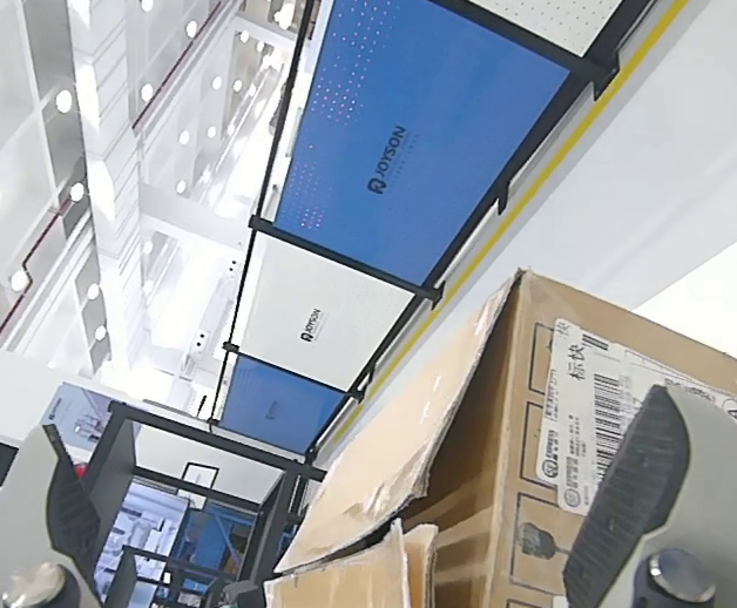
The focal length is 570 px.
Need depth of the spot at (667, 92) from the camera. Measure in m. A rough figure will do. 1.79 meters.
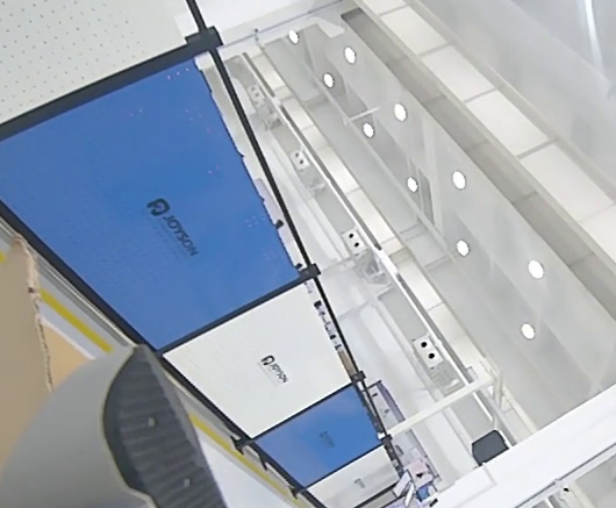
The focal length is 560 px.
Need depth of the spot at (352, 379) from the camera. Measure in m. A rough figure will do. 4.45 meters.
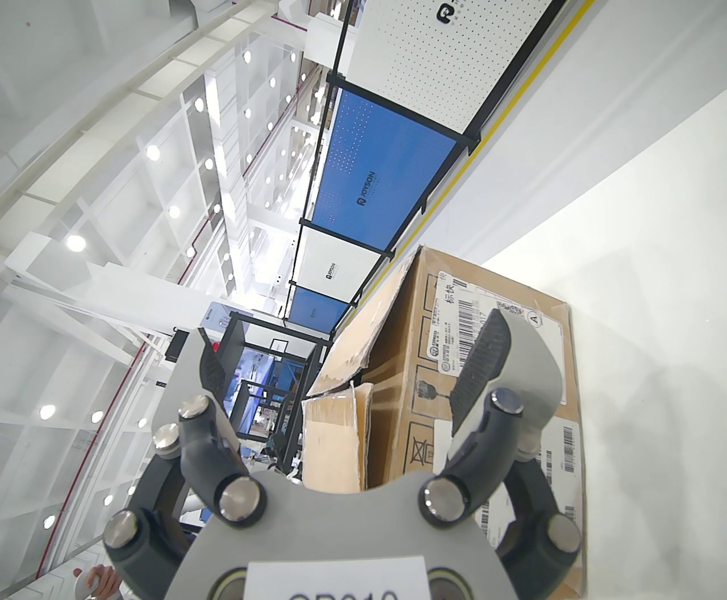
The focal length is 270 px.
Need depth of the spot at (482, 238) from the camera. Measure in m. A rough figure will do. 1.55 meters.
